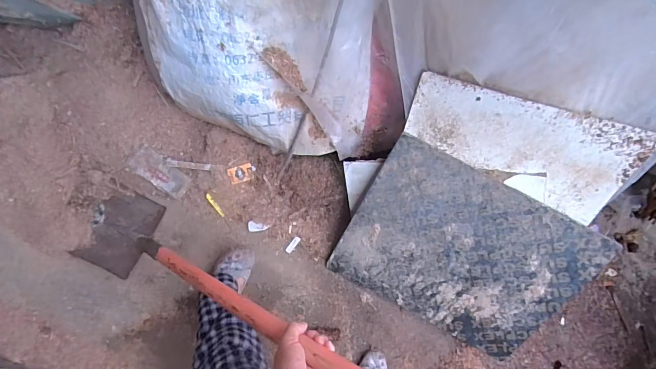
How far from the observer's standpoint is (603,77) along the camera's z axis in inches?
27.39

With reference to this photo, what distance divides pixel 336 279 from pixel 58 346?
0.740 metres

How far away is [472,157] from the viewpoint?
899mm

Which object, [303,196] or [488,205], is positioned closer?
[488,205]

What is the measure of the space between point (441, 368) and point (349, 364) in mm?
787

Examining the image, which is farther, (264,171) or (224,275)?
(264,171)

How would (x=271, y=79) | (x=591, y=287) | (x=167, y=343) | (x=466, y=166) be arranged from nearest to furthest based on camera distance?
(x=271, y=79) < (x=466, y=166) < (x=167, y=343) < (x=591, y=287)

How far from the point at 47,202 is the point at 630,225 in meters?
1.834

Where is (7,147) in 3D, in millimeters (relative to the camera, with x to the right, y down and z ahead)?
(-829, -95, 953)

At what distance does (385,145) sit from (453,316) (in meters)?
0.532

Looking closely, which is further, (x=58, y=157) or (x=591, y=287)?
(x=591, y=287)

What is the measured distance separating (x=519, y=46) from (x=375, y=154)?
19.25 inches

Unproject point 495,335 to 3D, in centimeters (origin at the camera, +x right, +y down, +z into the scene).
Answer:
(47.9, 43.3, 105.8)

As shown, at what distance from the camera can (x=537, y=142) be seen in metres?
0.825

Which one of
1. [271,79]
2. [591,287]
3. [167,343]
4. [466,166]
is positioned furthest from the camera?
[591,287]

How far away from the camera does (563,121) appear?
0.773 m

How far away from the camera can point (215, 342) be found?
0.759m

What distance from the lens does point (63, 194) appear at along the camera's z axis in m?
0.965

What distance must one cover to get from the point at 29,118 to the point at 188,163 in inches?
16.72

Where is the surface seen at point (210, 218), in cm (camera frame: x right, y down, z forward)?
(-34.4, 9.8, 107.6)

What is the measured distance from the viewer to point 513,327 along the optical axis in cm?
103.1

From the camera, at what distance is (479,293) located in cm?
102.3

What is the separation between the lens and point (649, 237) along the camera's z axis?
130.2cm
